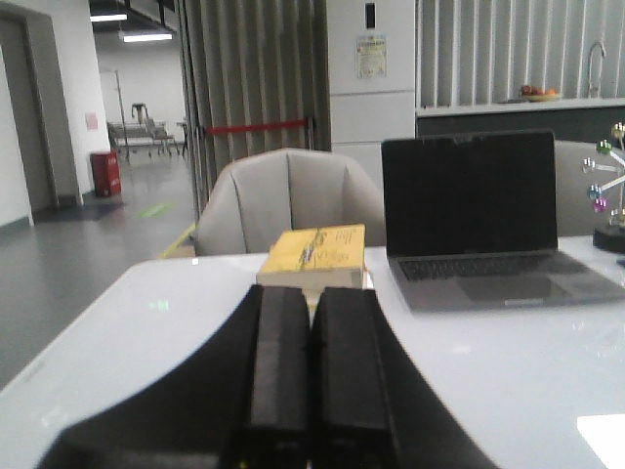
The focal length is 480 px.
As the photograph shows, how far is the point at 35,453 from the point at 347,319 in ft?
1.45

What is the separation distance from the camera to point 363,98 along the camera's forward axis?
3.14 m

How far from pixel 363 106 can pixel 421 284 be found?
2.58 meters

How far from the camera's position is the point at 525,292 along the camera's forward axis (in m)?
0.67

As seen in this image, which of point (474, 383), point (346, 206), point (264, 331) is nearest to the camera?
point (264, 331)

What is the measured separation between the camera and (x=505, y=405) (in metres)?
0.45

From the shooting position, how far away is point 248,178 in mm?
1167

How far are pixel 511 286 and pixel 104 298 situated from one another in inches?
24.25

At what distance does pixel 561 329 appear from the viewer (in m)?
0.58

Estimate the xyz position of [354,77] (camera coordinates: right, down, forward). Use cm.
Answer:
(26.5, -87.8, 312.1)

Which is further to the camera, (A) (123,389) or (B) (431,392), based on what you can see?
(A) (123,389)

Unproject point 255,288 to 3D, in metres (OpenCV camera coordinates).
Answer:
(-0.014, 0.018, 0.114)

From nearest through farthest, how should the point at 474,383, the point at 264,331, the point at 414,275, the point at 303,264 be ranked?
1. the point at 264,331
2. the point at 474,383
3. the point at 303,264
4. the point at 414,275

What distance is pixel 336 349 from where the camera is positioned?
8.9 cm

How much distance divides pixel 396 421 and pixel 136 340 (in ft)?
1.99

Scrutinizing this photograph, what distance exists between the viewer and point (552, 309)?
63.1cm

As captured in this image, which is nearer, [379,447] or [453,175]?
[379,447]

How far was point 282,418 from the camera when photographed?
0.07 meters

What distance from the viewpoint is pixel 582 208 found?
105.3 centimetres

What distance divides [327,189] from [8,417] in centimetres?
83.1

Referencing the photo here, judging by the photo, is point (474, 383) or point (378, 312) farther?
point (474, 383)

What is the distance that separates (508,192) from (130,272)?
2.240 ft

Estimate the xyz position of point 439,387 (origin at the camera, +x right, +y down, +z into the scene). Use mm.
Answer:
(126, 173, 478)
